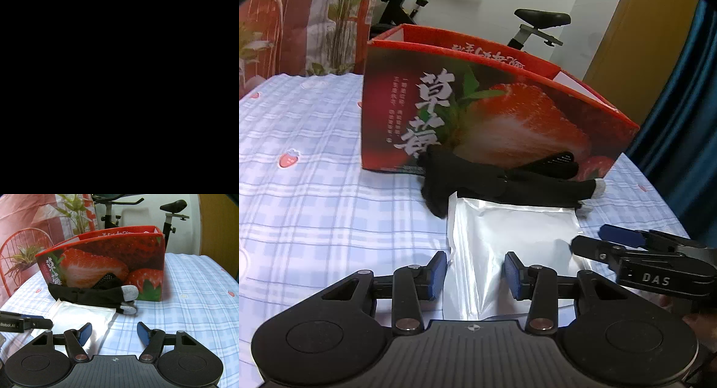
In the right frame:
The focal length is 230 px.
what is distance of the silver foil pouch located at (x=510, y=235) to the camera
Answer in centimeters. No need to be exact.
19

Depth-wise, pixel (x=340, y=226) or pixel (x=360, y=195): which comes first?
pixel (x=340, y=226)

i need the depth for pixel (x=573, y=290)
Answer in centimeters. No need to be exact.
9

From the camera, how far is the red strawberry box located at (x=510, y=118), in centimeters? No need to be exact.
20

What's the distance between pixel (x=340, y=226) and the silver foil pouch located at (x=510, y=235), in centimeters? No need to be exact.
14

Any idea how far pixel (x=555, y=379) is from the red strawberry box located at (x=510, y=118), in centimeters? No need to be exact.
20

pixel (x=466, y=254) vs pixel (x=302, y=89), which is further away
pixel (x=302, y=89)

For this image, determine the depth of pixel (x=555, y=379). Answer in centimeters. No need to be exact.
4

